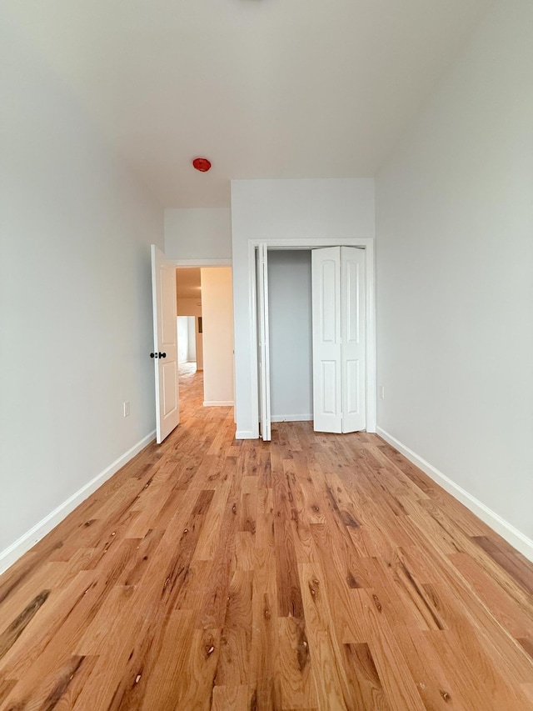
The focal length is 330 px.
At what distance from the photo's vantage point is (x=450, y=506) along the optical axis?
1.94 metres

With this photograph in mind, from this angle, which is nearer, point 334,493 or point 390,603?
point 390,603

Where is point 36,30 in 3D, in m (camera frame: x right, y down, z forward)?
(-1.18, -1.66, 1.66)

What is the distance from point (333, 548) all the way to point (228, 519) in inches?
24.1

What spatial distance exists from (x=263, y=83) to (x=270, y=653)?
2915 mm

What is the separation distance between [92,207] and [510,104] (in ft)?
8.46

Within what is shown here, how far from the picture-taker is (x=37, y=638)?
1.13m

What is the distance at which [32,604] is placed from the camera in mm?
1282

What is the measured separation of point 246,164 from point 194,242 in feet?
3.99

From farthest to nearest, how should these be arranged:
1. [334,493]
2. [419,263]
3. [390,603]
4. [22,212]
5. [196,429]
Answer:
1. [196,429]
2. [419,263]
3. [334,493]
4. [22,212]
5. [390,603]

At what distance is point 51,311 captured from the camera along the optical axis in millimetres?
1878

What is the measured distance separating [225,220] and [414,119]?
2.20 meters

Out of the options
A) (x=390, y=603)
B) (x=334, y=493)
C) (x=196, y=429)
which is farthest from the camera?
(x=196, y=429)

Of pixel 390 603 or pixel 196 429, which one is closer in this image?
pixel 390 603

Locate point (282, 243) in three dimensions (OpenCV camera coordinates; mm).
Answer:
(169, -1161, 3383)

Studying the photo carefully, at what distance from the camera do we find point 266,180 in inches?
131

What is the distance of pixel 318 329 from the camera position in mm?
3543

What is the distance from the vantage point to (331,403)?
11.6ft

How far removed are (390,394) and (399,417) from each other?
0.87ft

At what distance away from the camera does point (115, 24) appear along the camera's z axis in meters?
1.67

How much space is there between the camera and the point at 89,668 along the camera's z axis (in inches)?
40.2

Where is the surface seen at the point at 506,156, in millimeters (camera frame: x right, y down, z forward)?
(1192, -988, 1613)
